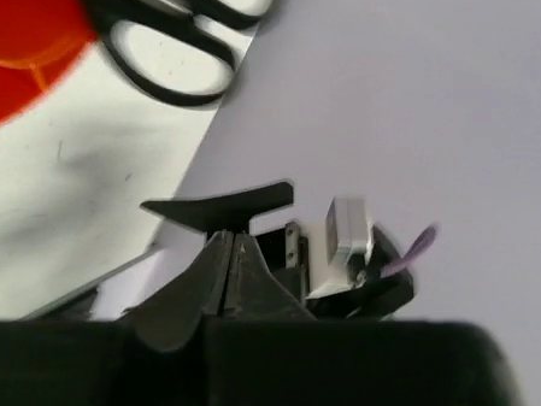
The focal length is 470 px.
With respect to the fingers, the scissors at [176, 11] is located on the left.
